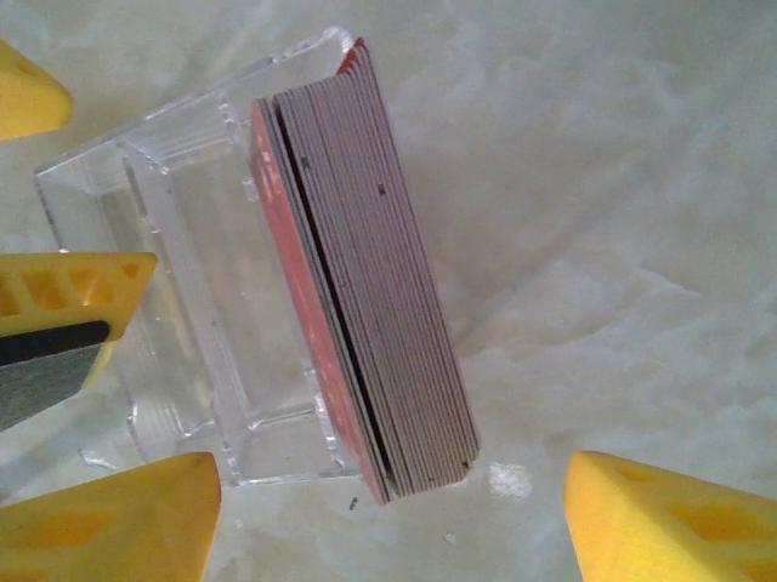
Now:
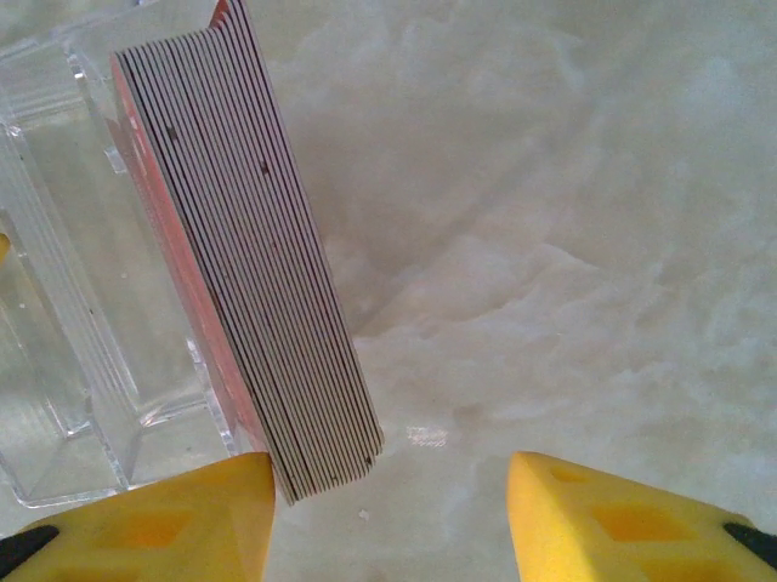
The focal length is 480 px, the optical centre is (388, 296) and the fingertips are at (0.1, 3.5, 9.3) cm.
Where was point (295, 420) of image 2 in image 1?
[398, 421]
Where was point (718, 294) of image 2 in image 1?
out of view
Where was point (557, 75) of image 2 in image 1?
[653, 103]
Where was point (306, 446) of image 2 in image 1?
[407, 447]
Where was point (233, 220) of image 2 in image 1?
[352, 235]
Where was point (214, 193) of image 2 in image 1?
[336, 212]
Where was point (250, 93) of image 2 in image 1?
[372, 126]
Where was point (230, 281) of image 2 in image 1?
[346, 290]
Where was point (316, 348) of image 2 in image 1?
[420, 353]
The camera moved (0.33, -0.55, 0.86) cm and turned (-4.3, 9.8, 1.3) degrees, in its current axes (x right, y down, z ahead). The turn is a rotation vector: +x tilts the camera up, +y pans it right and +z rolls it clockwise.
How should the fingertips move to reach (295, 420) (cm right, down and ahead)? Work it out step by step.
Same point in image 1: (398, 421)
Lens distortion: small
Without the rotation = (398, 421) rotated by (4.3, -9.8, -1.3) degrees = (318, 385)
Disparity in y = 385 - 420 = -35 px
Pixels from centre = 385 - 296 = 89 px
Depth = (focal length * move down - pixels from centre * move ahead) / disparity = (480 * (-0.55) - 89 * 0.86) / (-35) = (-264 - 76.54) / (-35) = -340.54 / (-35) = 9.7 cm
Right of the camera = (x - centre x) * depth / focal length = (295 - 388) * 9.7 / 480 = -1.9 cm
Down from the camera = (y - centre y) * depth / focal length = (420 - 296) * 9.7 / 480 = 2.5 cm
Offset = (right, down, depth) - fingertips = (-1.9, 2.5, 9.7) - (0.1, 3.5, 9.3) = (-2.0, -1.0, 0.4) cm
Between the fingers? maybe
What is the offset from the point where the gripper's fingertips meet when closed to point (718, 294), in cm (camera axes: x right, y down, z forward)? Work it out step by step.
Same point in image 1: out of view, so can't triangulate
Depth by eye ≈ 17.1 cm
Right of the camera = (x - centre x) * depth / focal length = (718 - 388) * 17.1 / 480 = 11.8 cm
Down from the camera = (y - centre y) * depth / focal length = (294 - 296) * 17.1 / 480 = -0.1 cm
Offset = (right, down, depth) - fingertips = (11.8, -0.1, 17.1) - (0.1, 3.5, 9.3) = (11.7, -3.6, 7.8) cm
Between the fingers? no
